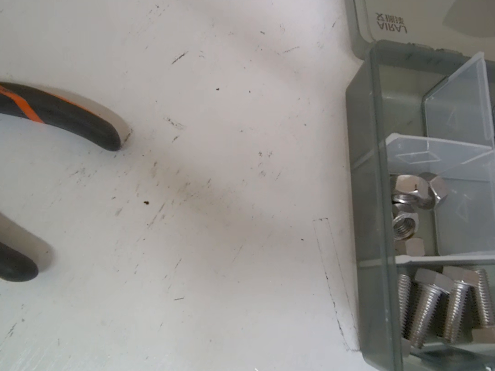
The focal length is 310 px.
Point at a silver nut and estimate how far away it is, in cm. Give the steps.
Location: (404, 217)
Endpoints: (405, 204), (405, 239)
Size in the image = 239 − 204 = 35 px
Physical size ≈ 2.3 cm
Distance = focal length × physical size / size in the image = 310 × 2.3 / 35 = 20.4 cm
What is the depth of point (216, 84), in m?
0.213
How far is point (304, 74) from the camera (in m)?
0.232
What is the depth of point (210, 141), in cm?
20.6
